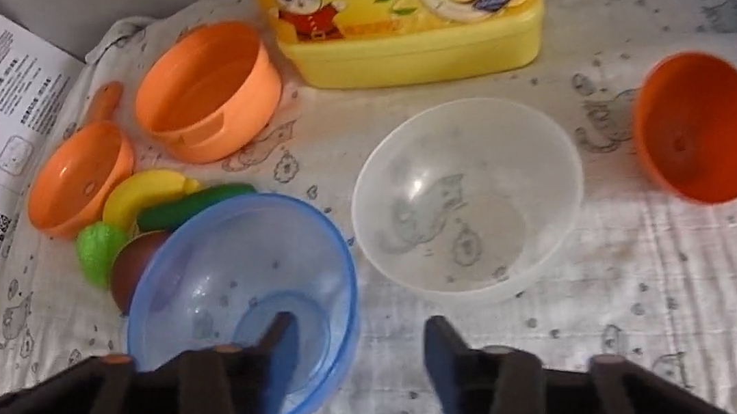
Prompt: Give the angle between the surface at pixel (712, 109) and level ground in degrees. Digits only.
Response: 51

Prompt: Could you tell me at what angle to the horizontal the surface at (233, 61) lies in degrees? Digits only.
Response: 45

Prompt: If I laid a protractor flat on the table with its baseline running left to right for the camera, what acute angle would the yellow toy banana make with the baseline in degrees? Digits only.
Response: 27

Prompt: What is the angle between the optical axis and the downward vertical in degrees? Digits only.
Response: 33

